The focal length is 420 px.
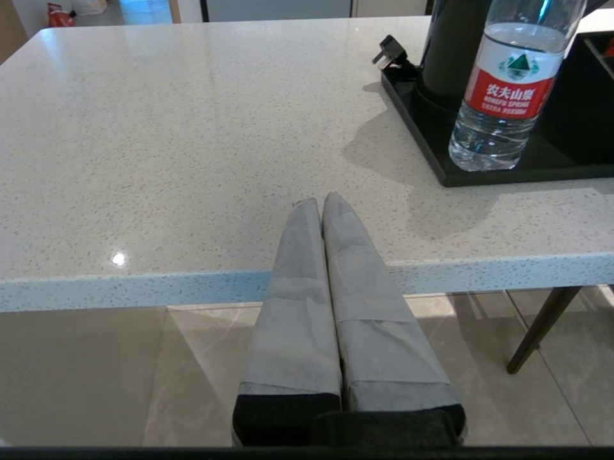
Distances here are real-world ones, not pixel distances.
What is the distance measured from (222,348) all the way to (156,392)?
22.7 cm

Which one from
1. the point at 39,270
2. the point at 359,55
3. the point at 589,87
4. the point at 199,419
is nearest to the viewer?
the point at 39,270

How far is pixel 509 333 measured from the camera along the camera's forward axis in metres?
1.294

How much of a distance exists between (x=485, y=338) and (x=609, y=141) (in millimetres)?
1020

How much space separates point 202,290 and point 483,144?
0.260 m

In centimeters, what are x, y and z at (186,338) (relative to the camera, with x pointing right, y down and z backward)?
(-38.6, 34.6, -127.7)

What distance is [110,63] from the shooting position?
0.538 metres

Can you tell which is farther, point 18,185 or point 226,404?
point 226,404

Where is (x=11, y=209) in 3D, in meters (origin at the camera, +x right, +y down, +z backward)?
(-0.253, -0.018, -0.334)

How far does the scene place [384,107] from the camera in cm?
46.7

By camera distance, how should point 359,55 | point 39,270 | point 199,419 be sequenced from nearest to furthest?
1. point 39,270
2. point 359,55
3. point 199,419

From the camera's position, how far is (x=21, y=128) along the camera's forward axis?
42.1 cm

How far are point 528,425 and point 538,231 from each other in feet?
3.326

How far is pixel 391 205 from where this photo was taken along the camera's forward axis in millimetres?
352

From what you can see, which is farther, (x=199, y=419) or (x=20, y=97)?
(x=199, y=419)

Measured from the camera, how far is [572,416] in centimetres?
111.3

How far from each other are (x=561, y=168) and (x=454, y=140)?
95 millimetres

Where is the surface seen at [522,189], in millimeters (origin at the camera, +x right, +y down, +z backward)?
(186, -35, -369)

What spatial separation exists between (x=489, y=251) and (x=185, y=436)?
1038 mm

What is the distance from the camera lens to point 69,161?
383 mm

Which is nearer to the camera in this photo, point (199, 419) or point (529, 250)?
point (529, 250)

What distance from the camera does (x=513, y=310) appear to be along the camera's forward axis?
53.11 inches

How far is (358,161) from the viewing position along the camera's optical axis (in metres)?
0.396
